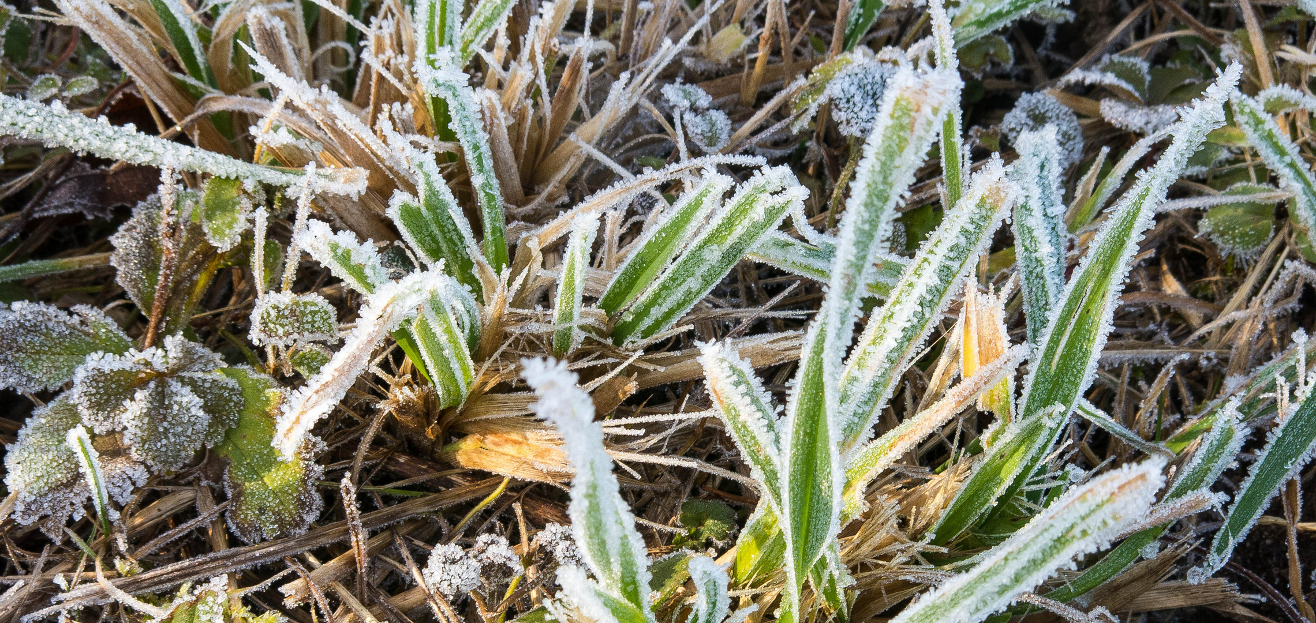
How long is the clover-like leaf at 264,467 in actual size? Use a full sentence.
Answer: End to end, the clover-like leaf at 264,467 spans about 1in.
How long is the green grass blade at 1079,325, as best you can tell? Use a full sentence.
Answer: Judging from the image, the green grass blade at 1079,325 is about 3in long.
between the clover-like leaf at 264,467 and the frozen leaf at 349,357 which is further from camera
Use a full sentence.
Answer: Depth comparison of the clover-like leaf at 264,467 and the frozen leaf at 349,357: the farther is the clover-like leaf.
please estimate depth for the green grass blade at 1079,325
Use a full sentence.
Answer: The green grass blade at 1079,325 sits 6in from the camera.
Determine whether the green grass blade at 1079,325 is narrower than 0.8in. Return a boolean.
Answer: True
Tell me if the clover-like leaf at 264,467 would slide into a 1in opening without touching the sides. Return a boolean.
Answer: True
